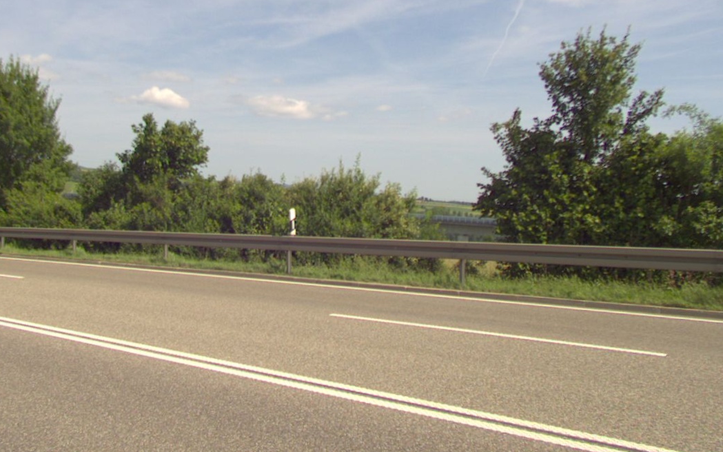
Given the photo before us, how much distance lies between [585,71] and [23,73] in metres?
23.2

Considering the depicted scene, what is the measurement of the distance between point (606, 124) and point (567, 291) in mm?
4207

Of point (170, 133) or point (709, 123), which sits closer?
point (709, 123)

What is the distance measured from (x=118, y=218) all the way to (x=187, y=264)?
5.26 meters

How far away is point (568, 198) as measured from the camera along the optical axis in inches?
563

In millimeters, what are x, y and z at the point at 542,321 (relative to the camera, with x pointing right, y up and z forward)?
(2301, -1195, 9463)

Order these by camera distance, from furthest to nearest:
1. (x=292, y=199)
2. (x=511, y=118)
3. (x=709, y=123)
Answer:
1. (x=292, y=199)
2. (x=511, y=118)
3. (x=709, y=123)

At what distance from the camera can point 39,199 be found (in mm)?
24765

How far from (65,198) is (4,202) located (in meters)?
3.97

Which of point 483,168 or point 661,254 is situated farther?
point 483,168

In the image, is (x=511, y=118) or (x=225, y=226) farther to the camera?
(x=225, y=226)

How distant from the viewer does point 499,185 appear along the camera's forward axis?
15.5m

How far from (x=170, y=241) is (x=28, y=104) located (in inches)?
604

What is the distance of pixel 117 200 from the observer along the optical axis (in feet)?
76.7

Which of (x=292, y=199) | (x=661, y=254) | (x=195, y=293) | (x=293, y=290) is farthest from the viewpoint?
(x=292, y=199)

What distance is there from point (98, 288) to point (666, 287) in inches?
396

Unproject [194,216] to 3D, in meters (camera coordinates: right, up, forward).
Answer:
(-4.94, 0.26, 19.79)

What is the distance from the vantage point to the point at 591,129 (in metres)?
14.7

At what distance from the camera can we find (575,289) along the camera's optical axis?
12.2 m

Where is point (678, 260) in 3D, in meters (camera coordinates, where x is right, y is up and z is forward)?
(4.55, -0.47, 10.92)

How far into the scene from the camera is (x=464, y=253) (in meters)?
12.7

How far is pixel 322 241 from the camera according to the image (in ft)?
46.7

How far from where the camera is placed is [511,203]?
1516 centimetres
